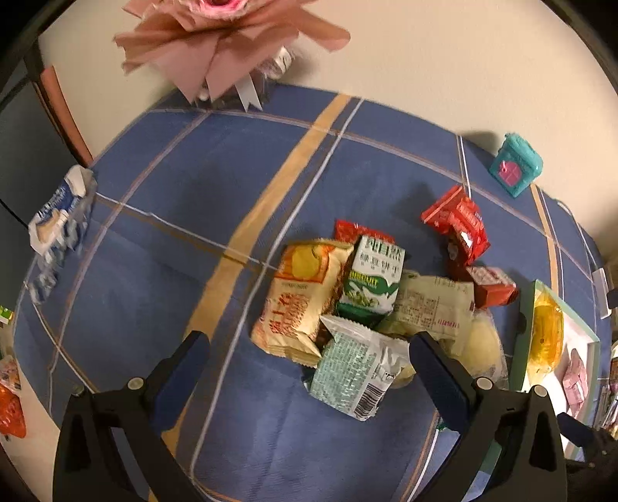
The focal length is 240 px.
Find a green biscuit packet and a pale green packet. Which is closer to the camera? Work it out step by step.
Green biscuit packet: at (372, 281), depth ≈ 17.5 cm
Pale green packet: at (355, 374), depth ≈ 13.9 cm
Comparison: 13.9 < 17.5
Closer to the camera: pale green packet
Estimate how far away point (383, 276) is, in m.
0.177
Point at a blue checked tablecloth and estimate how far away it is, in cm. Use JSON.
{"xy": [162, 216], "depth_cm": 23.7}
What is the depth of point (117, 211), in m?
0.240
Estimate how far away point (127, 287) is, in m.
0.199
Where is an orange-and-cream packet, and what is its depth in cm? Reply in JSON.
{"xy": [301, 301], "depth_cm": 16.1}
